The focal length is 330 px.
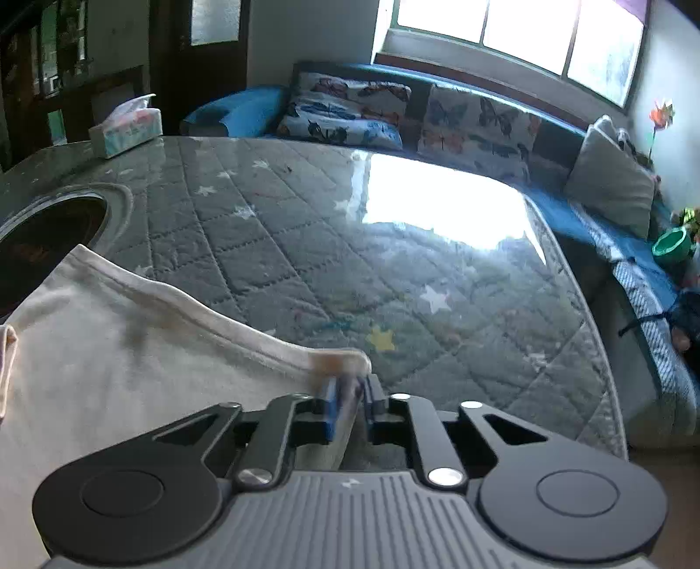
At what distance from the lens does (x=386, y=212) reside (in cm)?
31.9

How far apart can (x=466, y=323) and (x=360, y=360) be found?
0.341 ft

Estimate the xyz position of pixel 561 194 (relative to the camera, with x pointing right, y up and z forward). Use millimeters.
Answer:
(1153, 606, 1422)

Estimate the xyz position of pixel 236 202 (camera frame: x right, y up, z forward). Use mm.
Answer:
(-117, 105, 308)

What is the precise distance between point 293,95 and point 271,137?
1.208 ft

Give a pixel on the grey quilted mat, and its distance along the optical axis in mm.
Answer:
(350, 244), 275 mm

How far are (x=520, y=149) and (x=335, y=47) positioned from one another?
1176 mm

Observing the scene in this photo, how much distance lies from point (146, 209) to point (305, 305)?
8.98 inches

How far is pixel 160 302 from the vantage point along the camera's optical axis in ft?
0.66

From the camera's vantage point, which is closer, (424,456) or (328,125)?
(424,456)

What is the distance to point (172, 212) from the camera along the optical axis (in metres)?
0.29

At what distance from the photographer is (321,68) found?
1.43 m

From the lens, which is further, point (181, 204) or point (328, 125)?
point (328, 125)

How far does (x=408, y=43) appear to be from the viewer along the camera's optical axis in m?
1.74

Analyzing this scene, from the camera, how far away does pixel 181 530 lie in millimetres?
38

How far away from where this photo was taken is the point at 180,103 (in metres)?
1.89

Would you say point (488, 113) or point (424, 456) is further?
point (488, 113)

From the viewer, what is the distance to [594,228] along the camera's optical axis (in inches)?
46.54
